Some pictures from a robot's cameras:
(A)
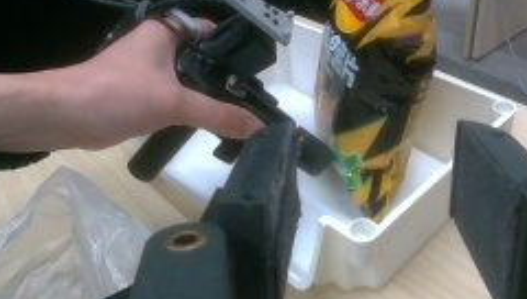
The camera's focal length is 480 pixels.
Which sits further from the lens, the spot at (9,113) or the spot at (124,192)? The spot at (124,192)
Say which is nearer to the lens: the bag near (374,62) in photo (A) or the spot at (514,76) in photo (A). The bag near (374,62) in photo (A)
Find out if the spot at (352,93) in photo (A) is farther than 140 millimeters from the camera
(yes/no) Yes
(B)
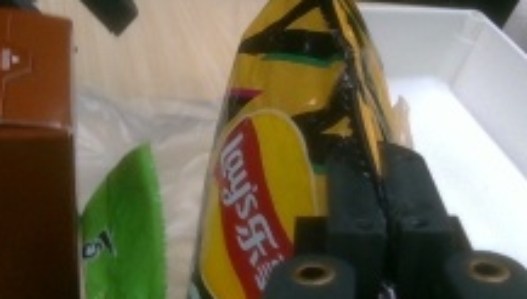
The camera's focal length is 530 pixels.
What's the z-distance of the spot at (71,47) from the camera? 165 millimeters
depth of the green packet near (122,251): 178 millimeters
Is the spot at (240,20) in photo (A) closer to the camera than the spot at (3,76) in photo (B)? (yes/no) No
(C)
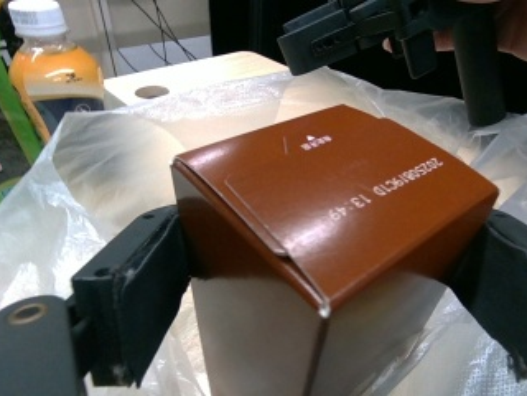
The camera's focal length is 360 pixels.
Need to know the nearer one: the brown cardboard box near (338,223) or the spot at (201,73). The brown cardboard box near (338,223)
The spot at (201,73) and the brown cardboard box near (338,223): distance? 607 millimeters
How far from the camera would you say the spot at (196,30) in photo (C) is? 1789 millimeters
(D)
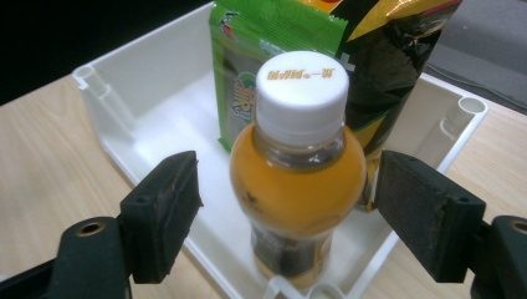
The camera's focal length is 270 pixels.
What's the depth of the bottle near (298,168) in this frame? 97 millimeters
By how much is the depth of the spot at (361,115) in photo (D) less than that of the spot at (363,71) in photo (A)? 159 millimeters
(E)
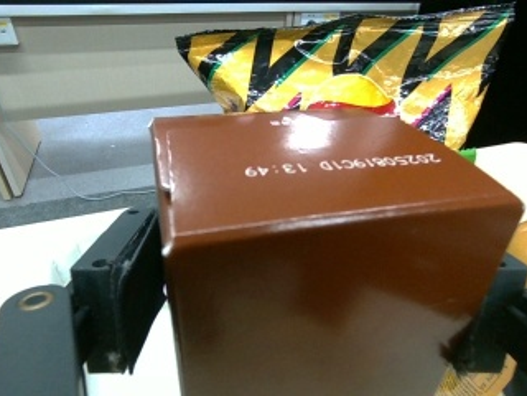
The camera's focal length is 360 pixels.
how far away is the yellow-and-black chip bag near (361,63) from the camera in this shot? 194 millimeters
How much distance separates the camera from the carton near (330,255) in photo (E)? 56 millimeters
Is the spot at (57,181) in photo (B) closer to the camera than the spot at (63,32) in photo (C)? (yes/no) Yes
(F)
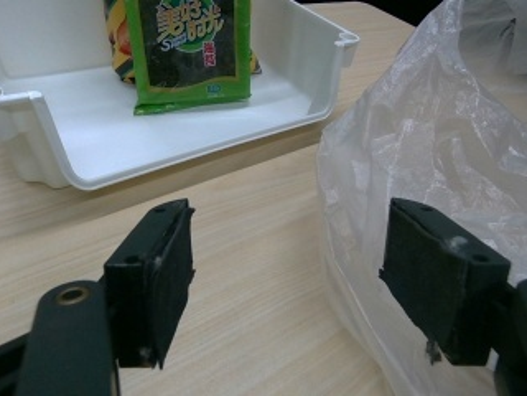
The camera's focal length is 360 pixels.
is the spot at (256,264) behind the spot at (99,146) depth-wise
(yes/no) No
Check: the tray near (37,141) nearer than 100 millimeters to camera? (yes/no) No
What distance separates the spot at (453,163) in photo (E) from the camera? 68 millimeters
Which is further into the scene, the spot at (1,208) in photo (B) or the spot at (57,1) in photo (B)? The spot at (57,1) in photo (B)
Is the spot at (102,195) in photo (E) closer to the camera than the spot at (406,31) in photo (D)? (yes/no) No
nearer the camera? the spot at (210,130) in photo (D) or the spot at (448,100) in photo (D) The spot at (448,100) in photo (D)
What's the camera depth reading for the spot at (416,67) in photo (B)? 534 millimeters
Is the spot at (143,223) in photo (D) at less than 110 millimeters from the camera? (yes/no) Yes
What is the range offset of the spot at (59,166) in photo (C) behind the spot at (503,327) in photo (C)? 80 millimeters
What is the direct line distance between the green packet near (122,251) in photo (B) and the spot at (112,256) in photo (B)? 5 millimeters
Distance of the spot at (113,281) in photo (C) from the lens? 65 millimeters
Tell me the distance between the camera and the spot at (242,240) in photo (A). 74 millimeters
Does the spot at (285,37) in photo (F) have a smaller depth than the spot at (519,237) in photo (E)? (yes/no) No
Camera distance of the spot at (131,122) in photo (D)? 303 millimeters
